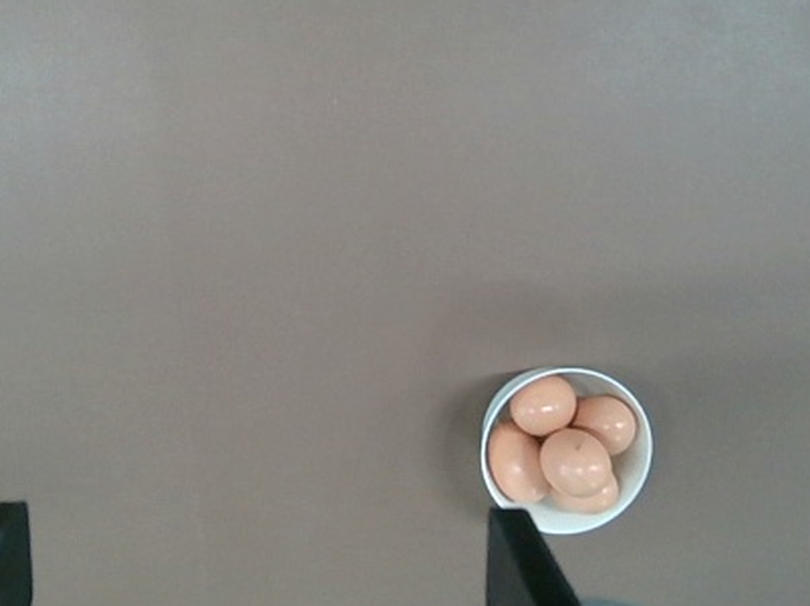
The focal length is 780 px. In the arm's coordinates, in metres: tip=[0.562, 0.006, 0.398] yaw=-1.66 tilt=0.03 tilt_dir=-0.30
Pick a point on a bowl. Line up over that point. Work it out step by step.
Bowl: at (492, 460)
Spot straight below the gripper: (293, 278)
Gap right in the image ~ 0.138 m
Gap up in the image ~ -0.126 m
Image right, in the arm's axes = (cos(yaw), sin(yaw)) = (cos(-1.66), sin(-1.66)) = (-0.089, -0.996)
Image up, in the arm's axes = (-sin(yaw), cos(yaw)) = (0.996, -0.089)
Move = gap right * image right + gap up * image up = 0.138 * (-0.089, -0.996) + (-0.126) * (0.996, -0.089) = (-0.138, -0.126) m
New position = tip + move = (0.562, 0.006) + (-0.138, -0.126) = (0.424, -0.120) m
Distance to move = sqrt((-0.138)**2 + (-0.126)**2) = 0.187 m
Lined up before moving (within 0.02 m)? 0.187 >= 0.02, so no
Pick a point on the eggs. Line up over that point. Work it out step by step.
Eggs: at (549, 407)
Spot straight below the gripper: (293, 278)
Gap right in the image ~ 0.172 m
Gap up in the image ~ -0.085 m
Image right, in the arm's axes = (cos(yaw), sin(yaw)) = (cos(-1.66), sin(-1.66)) = (-0.089, -0.996)
Image up, in the arm's axes = (-sin(yaw), cos(yaw)) = (0.996, -0.089)
Move = gap right * image right + gap up * image up = 0.172 * (-0.089, -0.996) + (-0.085) * (0.996, -0.089) = (-0.100, -0.164) m
New position = tip + move = (0.562, 0.006) + (-0.100, -0.164) = (0.462, -0.158) m
Distance to move = sqrt((-0.100)**2 + (-0.164)**2) = 0.192 m
Lined up before moving (within 0.02 m)? 0.192 >= 0.02, so no
